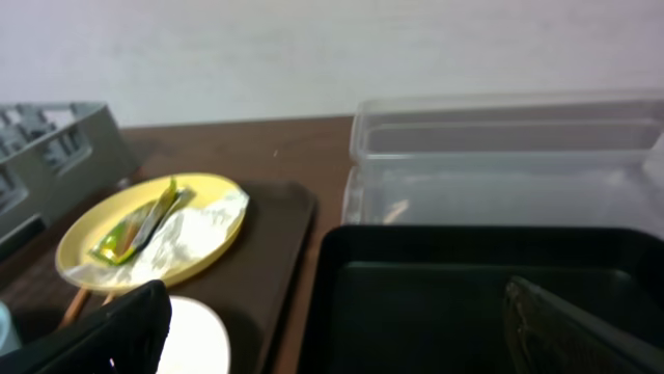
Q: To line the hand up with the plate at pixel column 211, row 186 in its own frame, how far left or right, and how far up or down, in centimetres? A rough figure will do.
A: 15 cm to the left; 10 cm down
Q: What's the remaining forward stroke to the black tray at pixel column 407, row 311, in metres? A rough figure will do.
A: around 0.13 m
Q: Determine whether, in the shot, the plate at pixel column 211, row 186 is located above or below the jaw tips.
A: above
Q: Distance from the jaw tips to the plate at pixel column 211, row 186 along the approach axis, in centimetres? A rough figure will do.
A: around 30 cm
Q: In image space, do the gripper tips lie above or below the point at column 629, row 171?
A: below
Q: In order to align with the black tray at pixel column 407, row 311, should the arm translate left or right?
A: right
